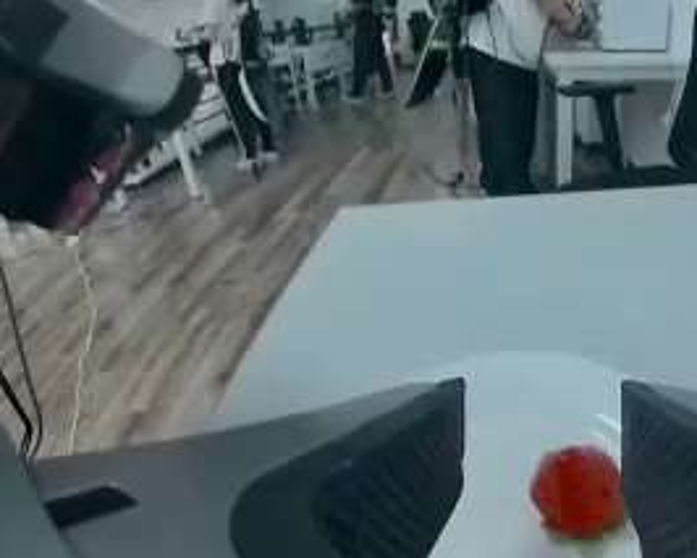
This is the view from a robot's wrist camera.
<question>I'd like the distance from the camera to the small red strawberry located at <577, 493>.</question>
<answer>~0.12 m</answer>
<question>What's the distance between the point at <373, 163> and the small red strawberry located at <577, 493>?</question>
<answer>~2.93 m</answer>
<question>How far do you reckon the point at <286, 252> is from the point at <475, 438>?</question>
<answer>~1.94 m</answer>
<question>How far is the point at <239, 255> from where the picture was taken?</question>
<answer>~2.15 m</answer>
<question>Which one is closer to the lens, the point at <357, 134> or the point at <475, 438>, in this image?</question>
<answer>the point at <475, 438></answer>
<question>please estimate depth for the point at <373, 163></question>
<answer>~2.90 m</answer>
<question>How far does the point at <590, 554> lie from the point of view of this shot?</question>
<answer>~0.11 m</answer>
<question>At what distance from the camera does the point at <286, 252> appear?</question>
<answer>~2.06 m</answer>
